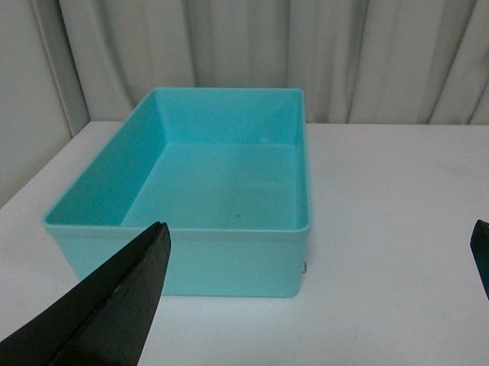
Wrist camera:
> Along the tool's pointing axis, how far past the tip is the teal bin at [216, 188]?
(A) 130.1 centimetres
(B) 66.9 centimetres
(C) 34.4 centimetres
C
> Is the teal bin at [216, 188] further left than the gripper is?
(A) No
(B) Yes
B
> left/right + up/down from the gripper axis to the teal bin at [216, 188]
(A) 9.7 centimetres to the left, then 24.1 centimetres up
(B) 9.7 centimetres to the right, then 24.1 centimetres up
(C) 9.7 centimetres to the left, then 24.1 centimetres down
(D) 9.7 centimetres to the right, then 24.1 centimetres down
C
